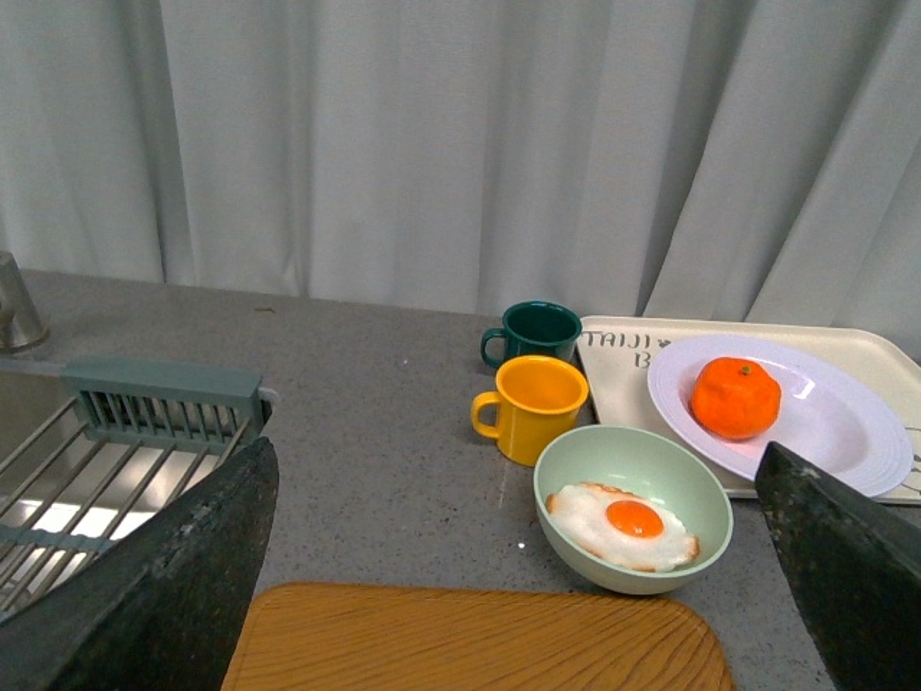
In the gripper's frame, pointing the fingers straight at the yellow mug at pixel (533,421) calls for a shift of 4.9 cm to the right and 20.7 cm down.
